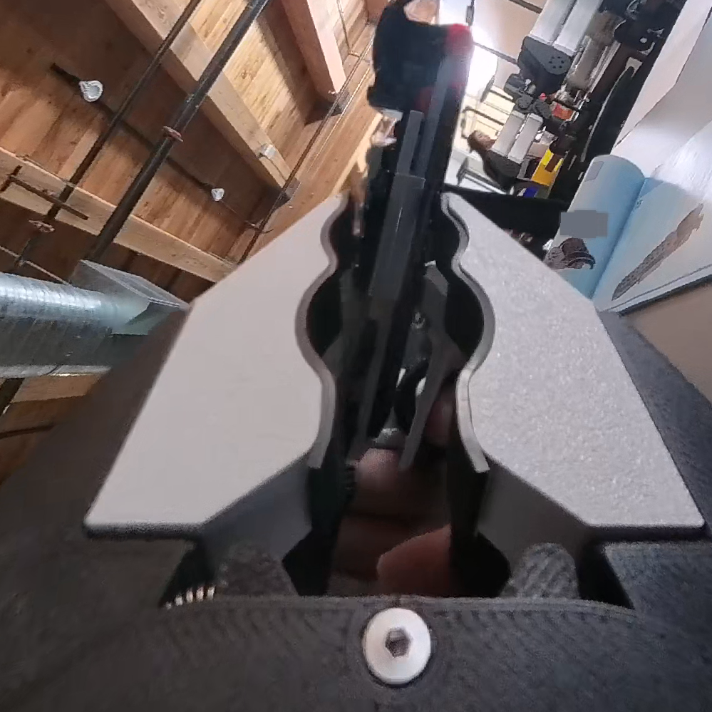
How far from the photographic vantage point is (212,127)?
186.09 inches

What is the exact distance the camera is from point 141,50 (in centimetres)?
348.8

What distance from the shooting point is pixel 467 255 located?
0.348 feet

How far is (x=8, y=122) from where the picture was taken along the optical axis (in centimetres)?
305.3

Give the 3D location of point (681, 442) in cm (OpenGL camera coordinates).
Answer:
(4.3, -1.0, -7.4)

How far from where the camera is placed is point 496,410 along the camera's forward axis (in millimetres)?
79

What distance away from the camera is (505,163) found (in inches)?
70.32

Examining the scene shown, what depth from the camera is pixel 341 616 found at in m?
0.058

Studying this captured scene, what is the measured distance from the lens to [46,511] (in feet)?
0.235
